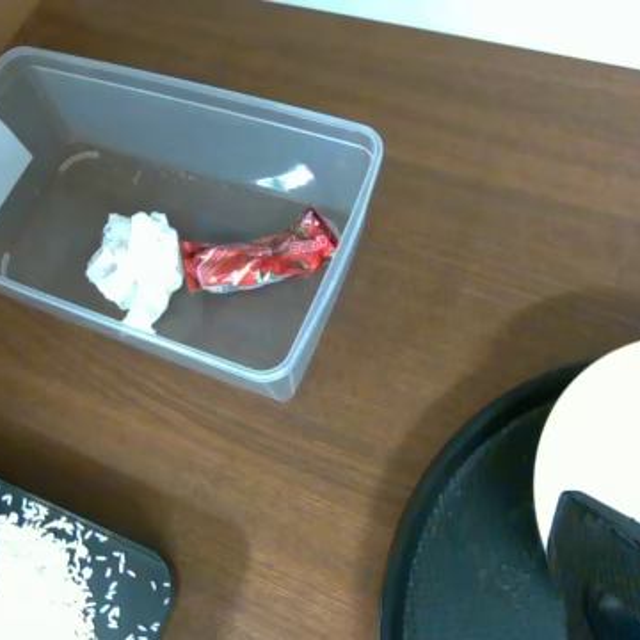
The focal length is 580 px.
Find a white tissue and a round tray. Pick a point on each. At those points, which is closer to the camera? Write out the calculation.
White tissue: at (134, 272), depth ~ 43.2 cm
Round tray: at (470, 587), depth ~ 35.3 cm
Compare the depths: 35.3 < 43.2
Closer to the camera: round tray
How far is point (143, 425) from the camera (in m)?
0.425
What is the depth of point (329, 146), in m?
0.399
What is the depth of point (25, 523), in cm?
40.6
